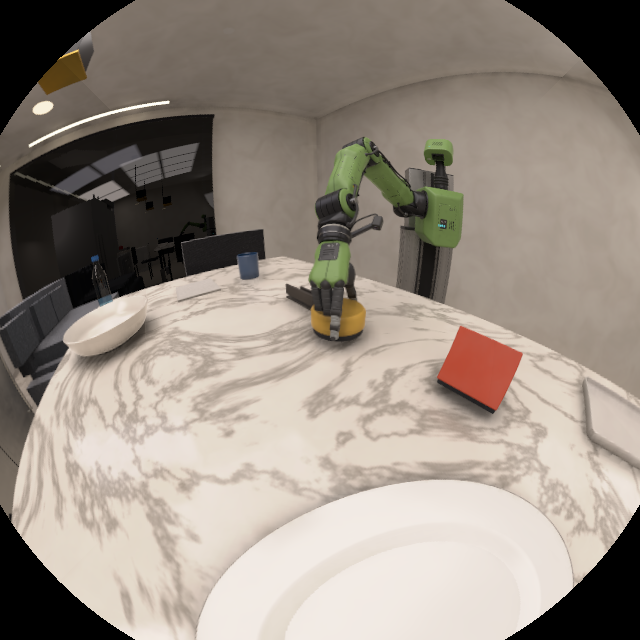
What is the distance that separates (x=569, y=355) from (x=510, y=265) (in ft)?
3.890

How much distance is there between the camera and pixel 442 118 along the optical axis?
4.969ft

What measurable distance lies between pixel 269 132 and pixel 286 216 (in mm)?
1548

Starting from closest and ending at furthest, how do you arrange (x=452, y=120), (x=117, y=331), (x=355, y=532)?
(x=355, y=532) → (x=117, y=331) → (x=452, y=120)

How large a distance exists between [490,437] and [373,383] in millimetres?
187

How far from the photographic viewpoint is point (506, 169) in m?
1.281

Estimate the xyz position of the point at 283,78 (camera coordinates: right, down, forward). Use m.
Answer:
(-0.455, -3.013, 1.562)

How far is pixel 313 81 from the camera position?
5.510ft

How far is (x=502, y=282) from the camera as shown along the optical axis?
69.49 inches

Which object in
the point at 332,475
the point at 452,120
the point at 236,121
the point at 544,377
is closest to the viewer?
the point at 332,475

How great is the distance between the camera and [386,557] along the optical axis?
0.100 m

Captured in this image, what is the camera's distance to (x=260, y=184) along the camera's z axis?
2.978 meters

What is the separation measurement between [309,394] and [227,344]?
0.692 feet

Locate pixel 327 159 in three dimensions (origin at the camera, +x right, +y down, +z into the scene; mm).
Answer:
(130, -2775, 3156)

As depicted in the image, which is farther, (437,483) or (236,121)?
(236,121)

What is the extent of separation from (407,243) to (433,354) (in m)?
0.759

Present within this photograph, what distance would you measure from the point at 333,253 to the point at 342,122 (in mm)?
3815

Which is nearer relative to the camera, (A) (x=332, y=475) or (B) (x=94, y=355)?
(A) (x=332, y=475)

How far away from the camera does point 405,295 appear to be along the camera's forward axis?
2.085 feet

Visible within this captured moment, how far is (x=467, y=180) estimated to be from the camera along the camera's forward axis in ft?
5.521

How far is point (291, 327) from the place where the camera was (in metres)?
0.470

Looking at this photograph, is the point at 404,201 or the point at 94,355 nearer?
the point at 94,355

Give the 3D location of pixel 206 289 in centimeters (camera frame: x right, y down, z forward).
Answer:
(-40.3, -10.8, 71.6)
